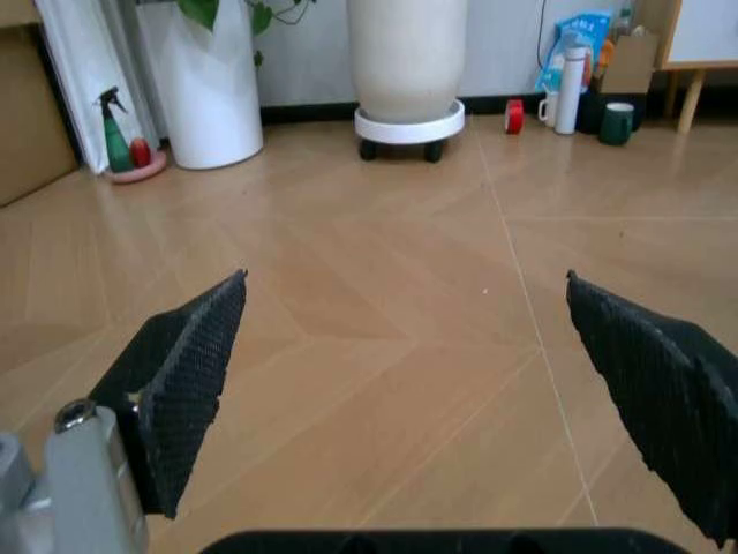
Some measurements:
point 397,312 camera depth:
68.5 centimeters
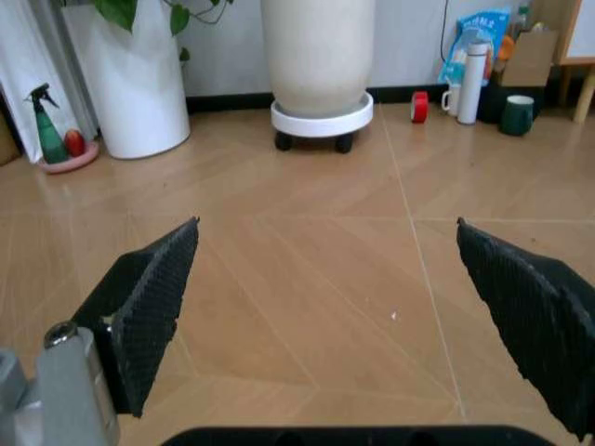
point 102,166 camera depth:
115.6 centimeters
